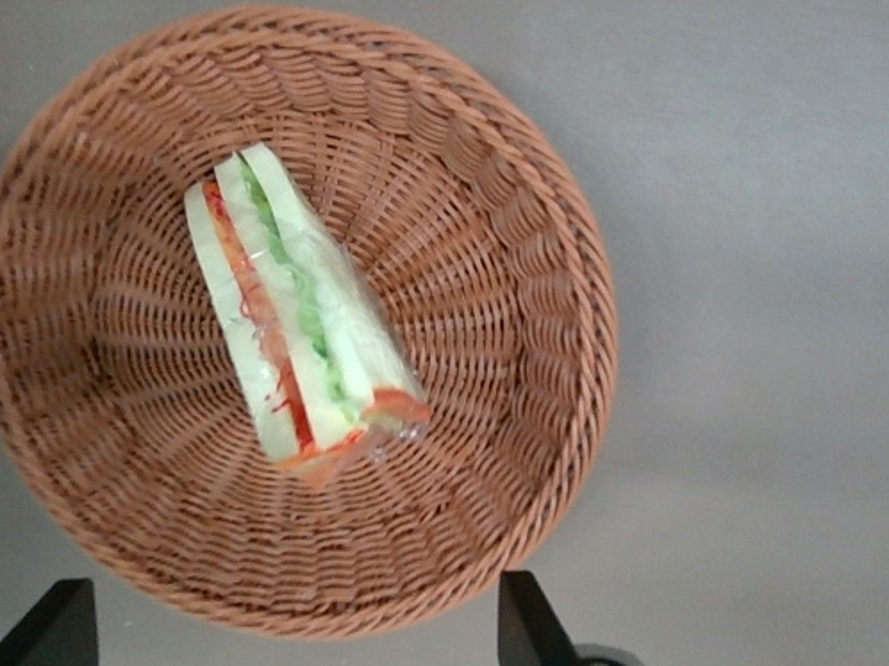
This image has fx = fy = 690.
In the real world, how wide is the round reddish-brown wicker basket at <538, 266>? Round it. 11 inches.
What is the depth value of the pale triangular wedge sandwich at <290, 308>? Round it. 10 inches.
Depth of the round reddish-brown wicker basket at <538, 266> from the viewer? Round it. 12 inches.
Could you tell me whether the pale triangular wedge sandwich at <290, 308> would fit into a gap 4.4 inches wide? Yes.
